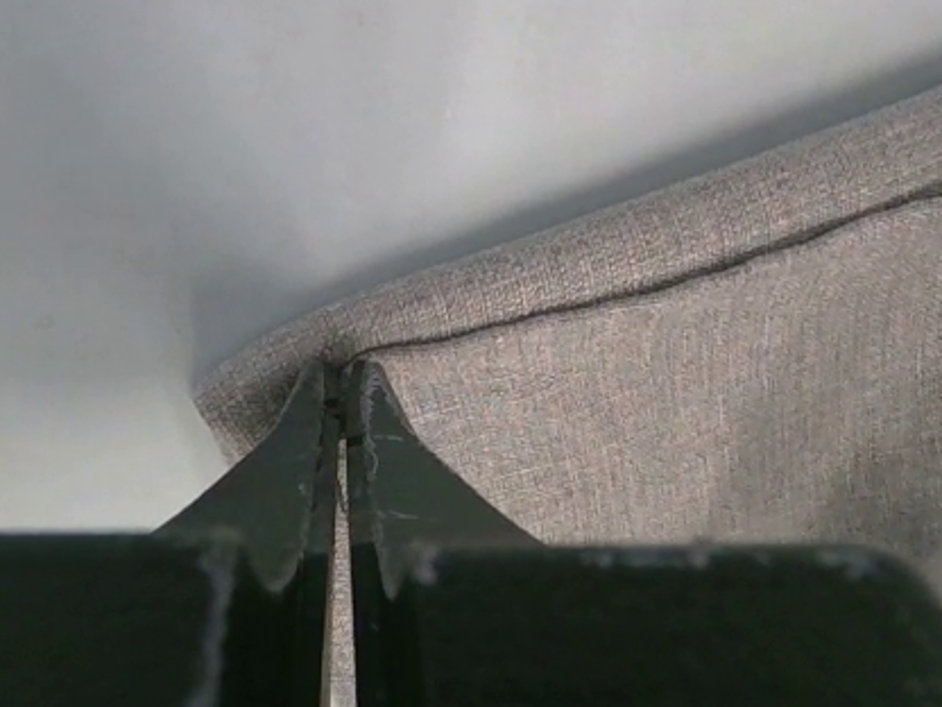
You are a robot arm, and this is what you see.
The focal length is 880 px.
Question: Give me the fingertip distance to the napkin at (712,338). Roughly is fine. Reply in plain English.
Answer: The napkin at (712,338) is located 7 centimetres from the end effector's fingertips.

